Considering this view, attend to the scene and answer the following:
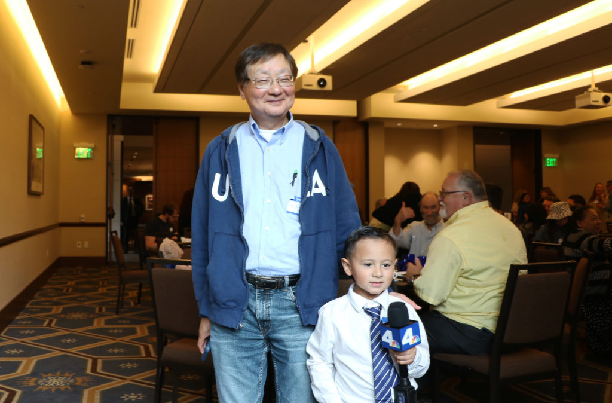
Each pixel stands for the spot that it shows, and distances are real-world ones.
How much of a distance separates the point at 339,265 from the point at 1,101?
196 inches

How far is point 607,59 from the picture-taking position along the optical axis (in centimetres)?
769

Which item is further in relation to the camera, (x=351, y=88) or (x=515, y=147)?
(x=515, y=147)

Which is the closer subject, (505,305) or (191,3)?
(505,305)

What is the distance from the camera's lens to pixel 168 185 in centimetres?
1113

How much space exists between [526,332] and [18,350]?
4129 mm

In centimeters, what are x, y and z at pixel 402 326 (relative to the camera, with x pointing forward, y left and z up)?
(135, -25, -32)

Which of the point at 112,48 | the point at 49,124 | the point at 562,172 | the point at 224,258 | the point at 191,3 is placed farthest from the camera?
the point at 562,172

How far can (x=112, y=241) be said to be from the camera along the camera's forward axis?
6418mm

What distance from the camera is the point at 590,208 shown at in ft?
15.6

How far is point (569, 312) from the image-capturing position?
326 cm

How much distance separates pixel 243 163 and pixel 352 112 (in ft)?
32.0

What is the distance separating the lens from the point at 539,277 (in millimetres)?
2613

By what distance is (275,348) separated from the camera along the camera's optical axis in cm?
165

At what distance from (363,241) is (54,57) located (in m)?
6.50

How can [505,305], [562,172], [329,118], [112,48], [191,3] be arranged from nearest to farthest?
[505,305] < [191,3] < [112,48] < [329,118] < [562,172]

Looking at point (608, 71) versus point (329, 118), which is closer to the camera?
point (608, 71)

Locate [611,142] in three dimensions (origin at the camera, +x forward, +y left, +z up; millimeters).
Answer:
(12375, -7196, 1386)

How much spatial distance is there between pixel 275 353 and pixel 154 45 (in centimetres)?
745

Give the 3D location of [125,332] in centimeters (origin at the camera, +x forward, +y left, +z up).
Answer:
(523, 180, -130)

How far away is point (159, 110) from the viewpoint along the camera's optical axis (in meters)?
10.3

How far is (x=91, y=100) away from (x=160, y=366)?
7810 millimetres

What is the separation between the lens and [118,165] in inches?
473
